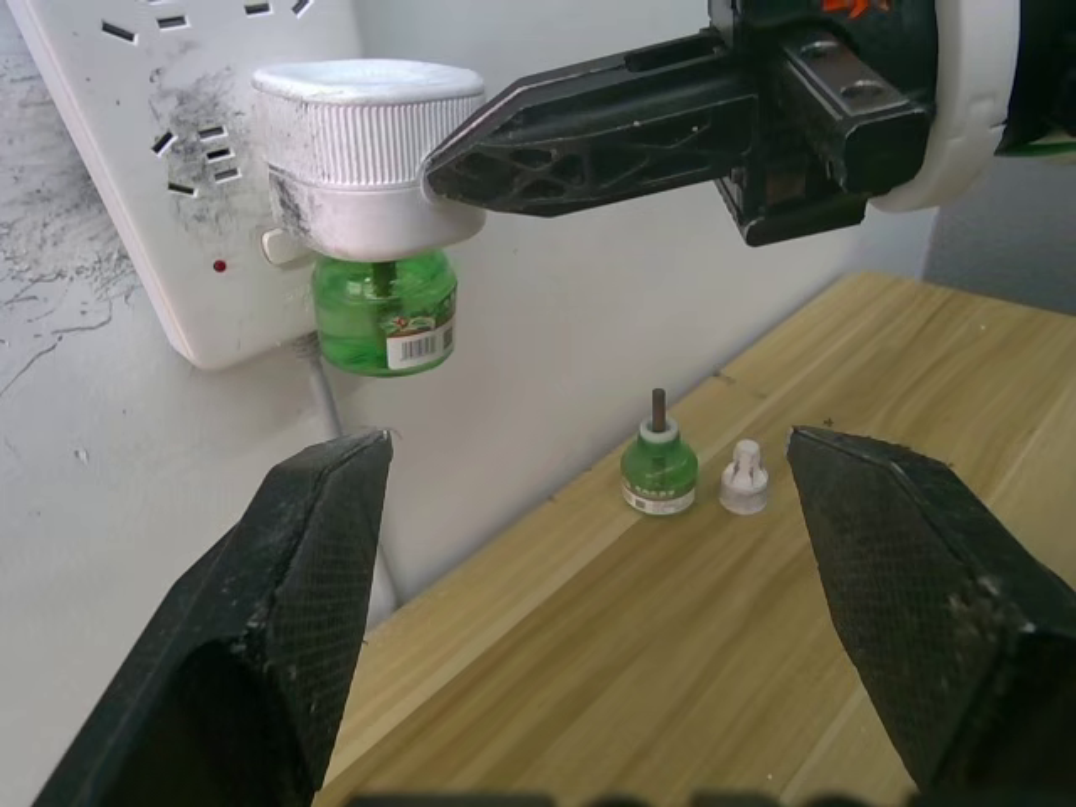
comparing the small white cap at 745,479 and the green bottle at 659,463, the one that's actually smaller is the small white cap.
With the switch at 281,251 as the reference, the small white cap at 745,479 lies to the right in the picture.
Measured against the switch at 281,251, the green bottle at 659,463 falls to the right in the image.
